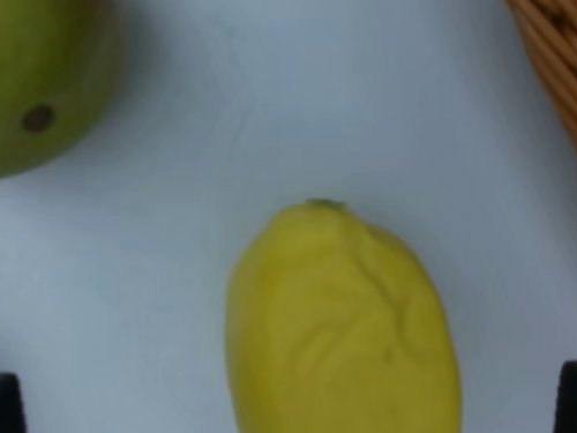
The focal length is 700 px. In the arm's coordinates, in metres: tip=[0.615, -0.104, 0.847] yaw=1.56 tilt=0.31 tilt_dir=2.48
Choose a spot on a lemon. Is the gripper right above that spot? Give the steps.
Lemon: pixel (345, 378)
Where the gripper would land: (205, 266)
Gap right in the image ≈ 0.028 m
Gap up in the image ≈ -0.018 m
Image right, in the arm's axes = (cos(yaw), sin(yaw)) = (cos(1.56), sin(1.56)) = (0.011, 1.000)
Image up, in the arm's axes = (-sin(yaw), cos(yaw)) = (-1.000, 0.011)
Move = gap right * image right + gap up * image up = 0.028 * (0.011, 1.000) + (-0.018) * (-1.000, 0.011) = (0.018, 0.028) m
New position = tip + move = (0.615, -0.104) + (0.018, 0.028) = (0.633, -0.076) m
Distance to move = sqrt(0.018^2 + 0.028^2) = 0.033 m
Lined up (within 0.02 m)? 0.033 >= 0.02, so no
